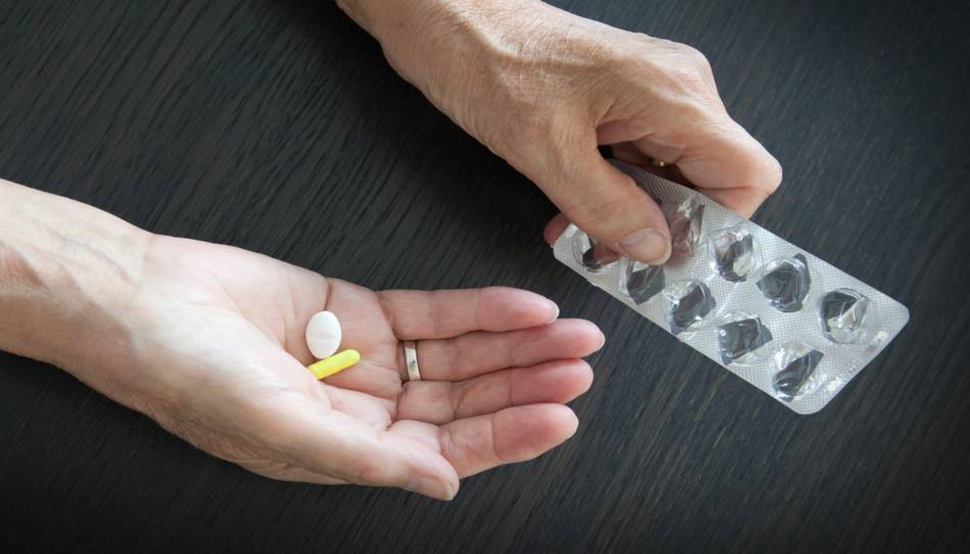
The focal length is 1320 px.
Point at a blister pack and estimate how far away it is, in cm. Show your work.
Position in the image: (746, 299)
Endpoints: (572, 225), (875, 354)
Span in the image = √((875 − 572)² + (354 − 225)²) = 329 px
True span ≈ 10.8 cm
Depth = focal length × true span / span in the image = 1320 × 10.8 / 329 = 43.3 cm
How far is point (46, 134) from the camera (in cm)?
46.3
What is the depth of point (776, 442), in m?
0.465
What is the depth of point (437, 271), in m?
0.467
